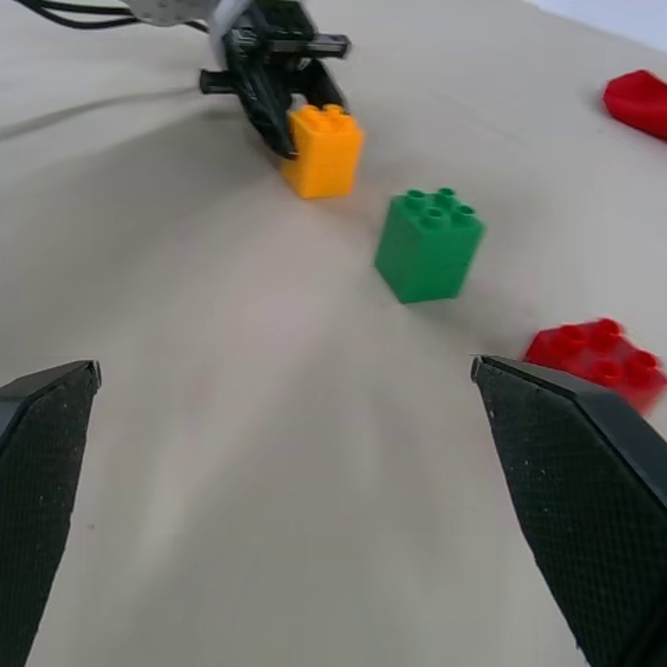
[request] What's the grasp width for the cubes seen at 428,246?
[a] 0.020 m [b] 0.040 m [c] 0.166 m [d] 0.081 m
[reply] b
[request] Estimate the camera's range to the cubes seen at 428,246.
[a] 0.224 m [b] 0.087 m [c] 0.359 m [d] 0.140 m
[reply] a
